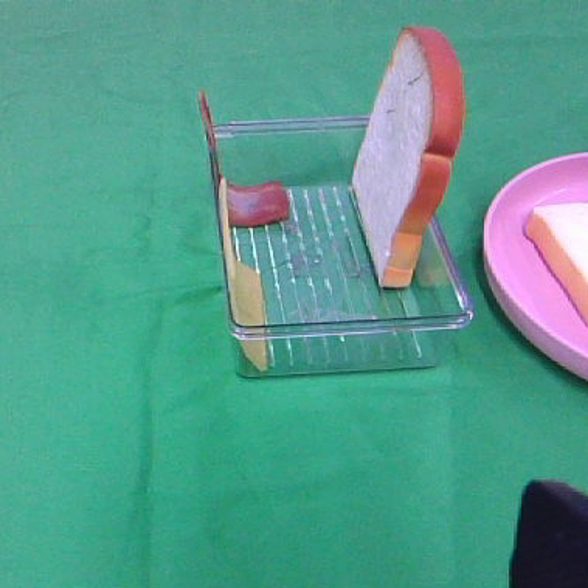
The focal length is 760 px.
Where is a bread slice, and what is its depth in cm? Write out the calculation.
Pixel: (402, 171)
Edge pixels: (373, 260), (444, 37)
Span in pixels = sqrt((444 - 373)**2 + (260 - 37)**2) = 234 px
Actual span ~ 13.7 cm
Distance from the camera = focal length * actual span / span in pixels = 760 * 13.7 / 234 = 44.5 cm
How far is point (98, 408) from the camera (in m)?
0.431
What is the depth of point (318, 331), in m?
0.409
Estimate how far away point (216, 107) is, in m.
0.623
